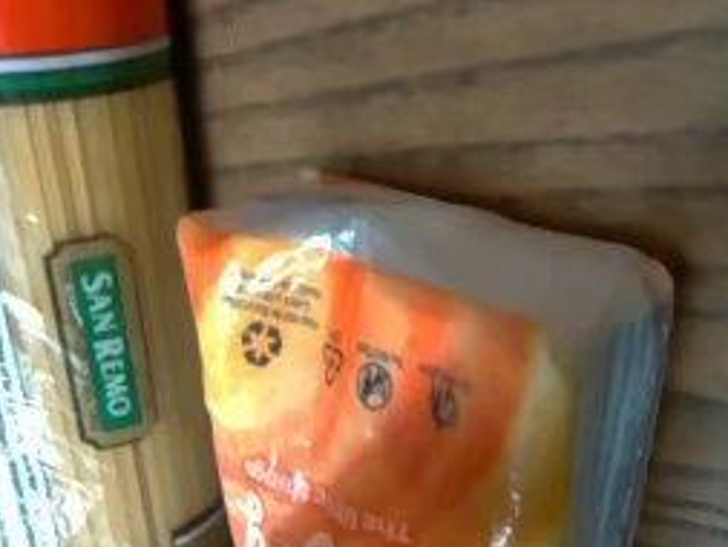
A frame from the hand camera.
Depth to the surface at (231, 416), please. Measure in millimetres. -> 105 mm
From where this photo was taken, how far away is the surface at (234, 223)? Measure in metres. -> 0.104 m
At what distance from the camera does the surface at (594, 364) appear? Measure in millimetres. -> 82 mm
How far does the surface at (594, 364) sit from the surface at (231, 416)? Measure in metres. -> 0.043 m
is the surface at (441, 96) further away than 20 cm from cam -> no
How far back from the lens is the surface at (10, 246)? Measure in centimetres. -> 12.9 cm
